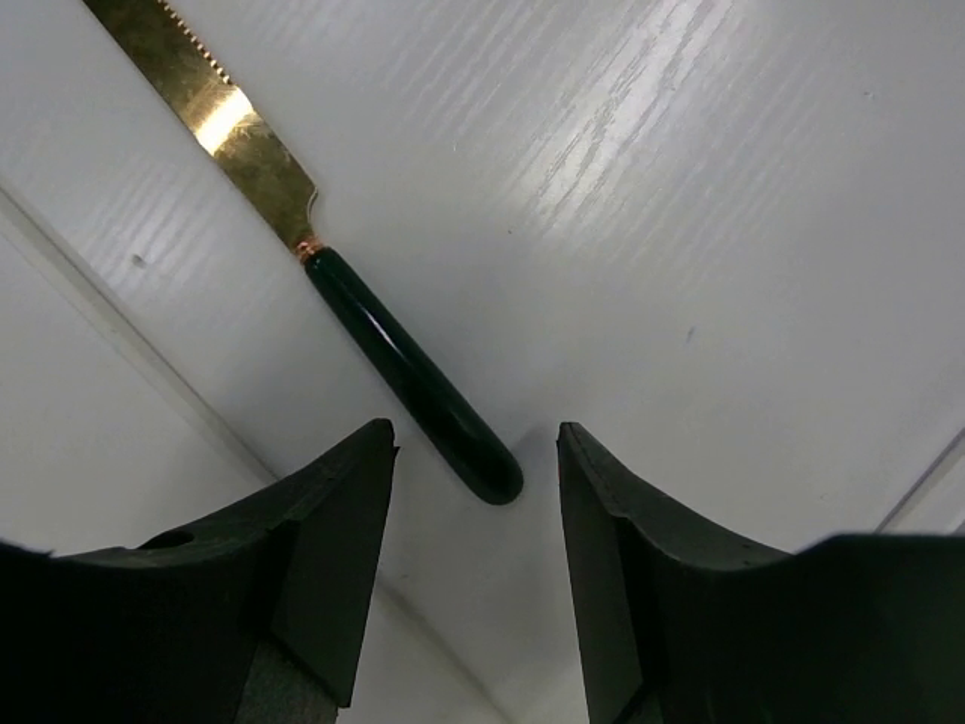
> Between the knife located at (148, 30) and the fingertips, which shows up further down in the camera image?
the fingertips
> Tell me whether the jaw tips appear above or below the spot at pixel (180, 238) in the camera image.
below
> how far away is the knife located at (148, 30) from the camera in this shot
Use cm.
14.3 centimeters
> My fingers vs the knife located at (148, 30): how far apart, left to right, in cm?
8.0 centimeters to the left
